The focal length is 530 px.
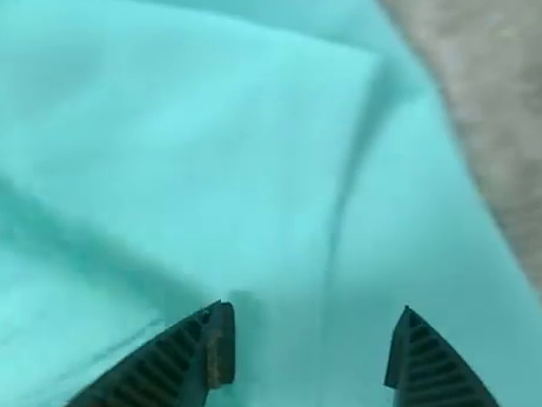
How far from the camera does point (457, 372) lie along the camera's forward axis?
0.102 metres

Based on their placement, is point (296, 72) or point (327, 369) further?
point (327, 369)

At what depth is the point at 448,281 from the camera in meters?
0.129

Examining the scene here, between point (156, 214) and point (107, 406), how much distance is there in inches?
1.74

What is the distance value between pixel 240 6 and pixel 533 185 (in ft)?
0.267

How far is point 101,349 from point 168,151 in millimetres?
53

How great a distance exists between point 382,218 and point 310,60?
3.9cm

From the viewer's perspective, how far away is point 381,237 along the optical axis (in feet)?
0.407

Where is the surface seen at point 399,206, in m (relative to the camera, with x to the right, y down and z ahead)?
(0.030, 0.001, 0.122)

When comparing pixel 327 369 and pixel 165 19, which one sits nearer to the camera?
pixel 165 19

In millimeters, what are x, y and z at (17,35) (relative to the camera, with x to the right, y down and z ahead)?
(-51, -33, 108)

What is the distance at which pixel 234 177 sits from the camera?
119mm

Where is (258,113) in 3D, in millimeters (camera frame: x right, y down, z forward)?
(-3, -19, 115)

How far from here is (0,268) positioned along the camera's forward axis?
122mm

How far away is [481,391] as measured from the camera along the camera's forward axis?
95 mm

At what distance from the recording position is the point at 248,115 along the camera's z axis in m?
0.115

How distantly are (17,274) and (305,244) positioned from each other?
0.220 ft

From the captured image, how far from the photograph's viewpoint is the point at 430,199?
0.123m

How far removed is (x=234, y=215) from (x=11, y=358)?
0.066 meters

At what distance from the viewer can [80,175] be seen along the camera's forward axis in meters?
0.117
